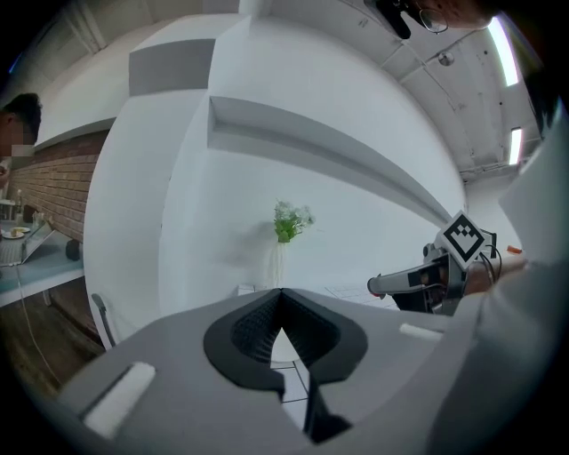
please estimate depth for the spot at pixel (270, 194)
56.6 centimetres

From where the camera sits, does the spot at pixel (168, 240) lie nearer than the spot at pixel (223, 222)?
yes

Give the range difference of the spot at pixel (356, 234) relative to the spot at pixel (380, 293).
52.7 centimetres

Please determine how far apart the spot at pixel (282, 280) and the spot at pixel (356, 234) are.
49.2 centimetres

